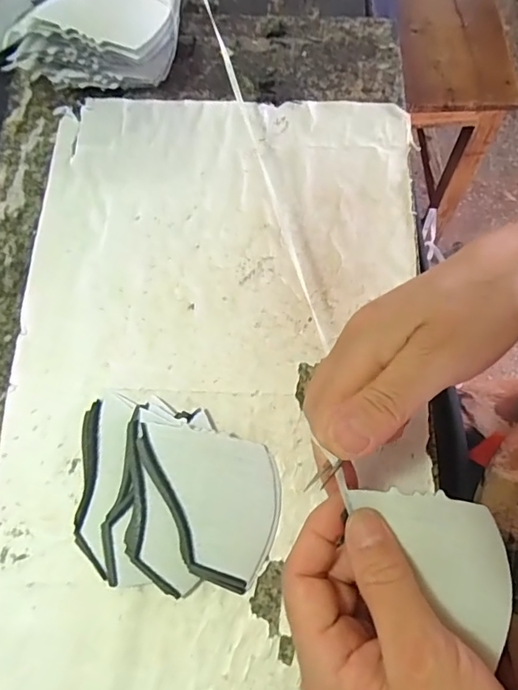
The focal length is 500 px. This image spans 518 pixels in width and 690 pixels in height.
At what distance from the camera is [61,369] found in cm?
31.5

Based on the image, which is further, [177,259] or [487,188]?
[487,188]

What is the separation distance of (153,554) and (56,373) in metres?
0.126

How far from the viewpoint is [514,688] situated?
0.301m

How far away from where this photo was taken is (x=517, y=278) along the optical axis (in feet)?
0.658

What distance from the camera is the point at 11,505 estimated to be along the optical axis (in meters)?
0.287

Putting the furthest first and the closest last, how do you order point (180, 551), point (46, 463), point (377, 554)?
1. point (46, 463)
2. point (180, 551)
3. point (377, 554)

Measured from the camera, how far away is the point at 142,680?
0.828 feet

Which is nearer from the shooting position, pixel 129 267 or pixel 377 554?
pixel 377 554

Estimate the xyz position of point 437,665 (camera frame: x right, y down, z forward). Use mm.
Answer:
(64, 115, 170)

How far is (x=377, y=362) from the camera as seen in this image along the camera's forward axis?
21.0cm

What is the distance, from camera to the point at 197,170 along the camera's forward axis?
1.188 ft

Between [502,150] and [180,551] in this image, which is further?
[502,150]

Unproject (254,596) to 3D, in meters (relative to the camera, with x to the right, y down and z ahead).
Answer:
(-0.002, 0.136, 0.264)

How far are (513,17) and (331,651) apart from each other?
1846 mm

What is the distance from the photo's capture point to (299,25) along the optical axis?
41.3 cm

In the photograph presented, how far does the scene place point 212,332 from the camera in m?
0.321

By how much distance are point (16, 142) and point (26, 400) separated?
0.640ft

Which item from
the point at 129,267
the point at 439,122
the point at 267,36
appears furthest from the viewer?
the point at 439,122

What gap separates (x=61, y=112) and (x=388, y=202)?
24.7 centimetres

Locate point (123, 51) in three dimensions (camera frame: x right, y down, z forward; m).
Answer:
(-0.089, -0.193, 0.345)

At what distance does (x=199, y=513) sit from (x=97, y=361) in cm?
11.5

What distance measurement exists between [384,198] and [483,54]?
54.2cm
